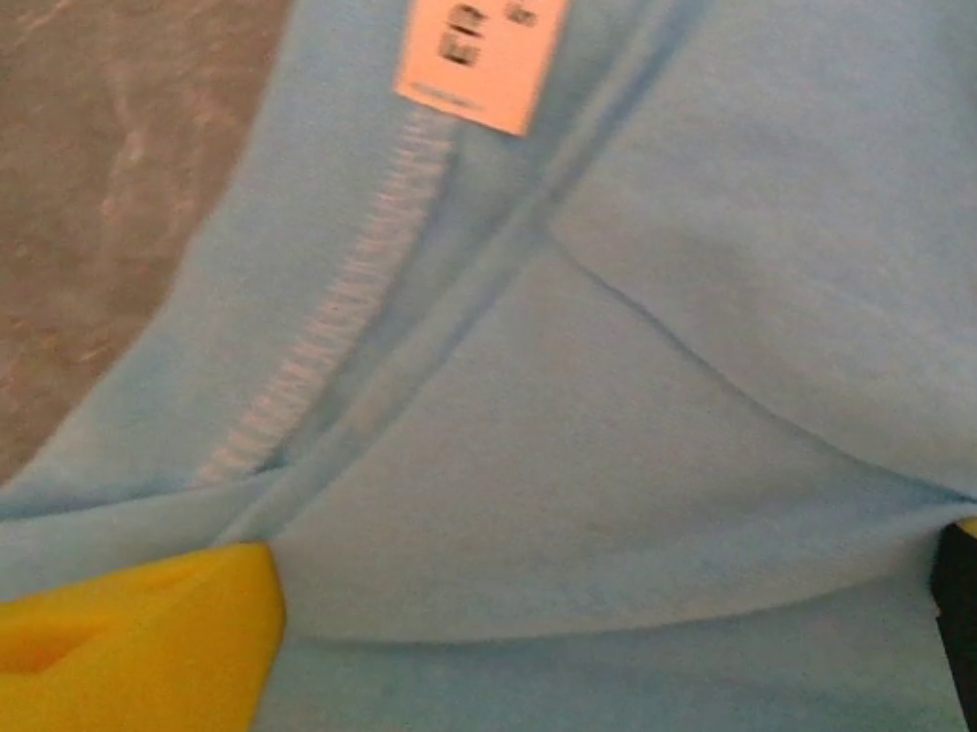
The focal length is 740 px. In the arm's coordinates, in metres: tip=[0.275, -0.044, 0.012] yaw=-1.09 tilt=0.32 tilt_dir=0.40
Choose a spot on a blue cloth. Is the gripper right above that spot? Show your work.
Blue cloth: at (604, 415)
Going straight down, the gripper lands at: (601, 555)
Gap right in the picture: about 0.001 m
Gap up in the picture: about 0.019 m
Picture right, in the arm's axes = (cos(yaw), sin(yaw)) = (cos(-1.09), sin(-1.09)) = (0.462, -0.887)
Picture up, in the arm's axes = (-sin(yaw), cos(yaw)) = (0.887, 0.462)
Move = gap right * picture right + gap up * picture up = 0.001 * (0.462, -0.887) + 0.019 * (0.887, 0.462) = (0.017, 0.008) m
Target = tip + move = (0.275, -0.044) + (0.017, 0.008) = (0.292, -0.036) m
Distance to move = sqrt(0.017^2 + 0.008^2) = 0.019 m
Lined up (within 0.02 m)? 0.019 < 0.02, so yes
